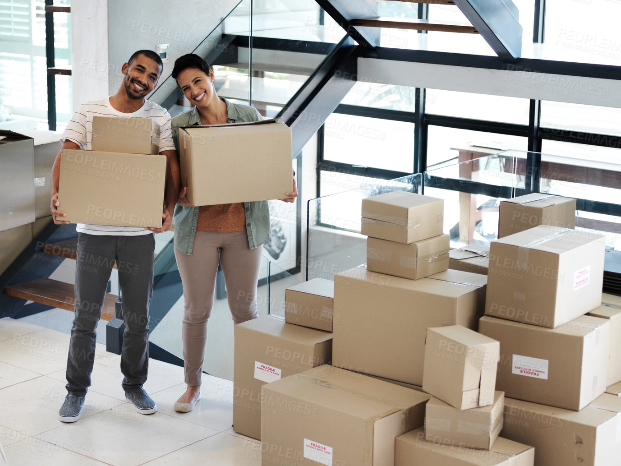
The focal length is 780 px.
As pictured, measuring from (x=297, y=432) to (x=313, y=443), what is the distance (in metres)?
0.07

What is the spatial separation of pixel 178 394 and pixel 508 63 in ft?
8.78

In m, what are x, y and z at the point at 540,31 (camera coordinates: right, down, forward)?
(1.57, -1.37, 5.39)

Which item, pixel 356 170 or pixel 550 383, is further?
pixel 356 170

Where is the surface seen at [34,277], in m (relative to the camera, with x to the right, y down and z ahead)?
(-1.56, 0.25, 4.37)

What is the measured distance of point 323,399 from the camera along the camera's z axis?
2.49m

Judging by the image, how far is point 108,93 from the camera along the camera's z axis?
486 cm

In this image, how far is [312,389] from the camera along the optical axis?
2.57 meters

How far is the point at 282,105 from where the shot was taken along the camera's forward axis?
190 inches

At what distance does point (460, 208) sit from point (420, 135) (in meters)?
1.93

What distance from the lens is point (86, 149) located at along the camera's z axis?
2.85 metres

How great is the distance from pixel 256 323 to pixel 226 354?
117 centimetres

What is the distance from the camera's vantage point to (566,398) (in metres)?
2.45

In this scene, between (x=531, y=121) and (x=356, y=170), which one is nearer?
(x=531, y=121)

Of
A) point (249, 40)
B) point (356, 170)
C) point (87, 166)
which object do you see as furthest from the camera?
point (356, 170)

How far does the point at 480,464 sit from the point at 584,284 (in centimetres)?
71

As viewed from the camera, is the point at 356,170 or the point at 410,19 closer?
the point at 410,19

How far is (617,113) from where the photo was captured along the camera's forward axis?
5351 millimetres

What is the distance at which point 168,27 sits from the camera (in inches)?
209

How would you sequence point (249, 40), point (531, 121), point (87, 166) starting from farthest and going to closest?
point (531, 121) → point (249, 40) → point (87, 166)

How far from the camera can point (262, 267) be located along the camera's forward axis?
12.0 ft

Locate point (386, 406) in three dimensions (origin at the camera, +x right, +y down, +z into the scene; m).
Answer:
(0.24, 0.54, 2.44)

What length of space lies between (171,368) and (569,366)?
189 centimetres
